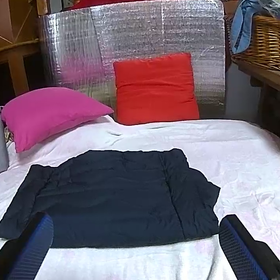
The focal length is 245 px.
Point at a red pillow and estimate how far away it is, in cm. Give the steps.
Location: (156, 89)
Opposite edges: (116, 92), (194, 85)
Span in the image = √((194 − 116)² + (92 − 85)²) = 78 px
True span ≈ 39.1 cm
Depth = focal length × true span / span in the image = 245 × 39.1 / 78 = 122.8 cm
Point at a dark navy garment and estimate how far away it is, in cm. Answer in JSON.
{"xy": [114, 197], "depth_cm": 55.7}
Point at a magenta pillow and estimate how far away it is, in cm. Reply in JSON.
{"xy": [51, 112], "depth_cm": 86.7}
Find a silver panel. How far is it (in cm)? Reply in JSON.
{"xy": [134, 35], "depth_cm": 117.6}
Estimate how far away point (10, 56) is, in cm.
105.3
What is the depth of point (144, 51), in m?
1.213
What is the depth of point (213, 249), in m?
0.442
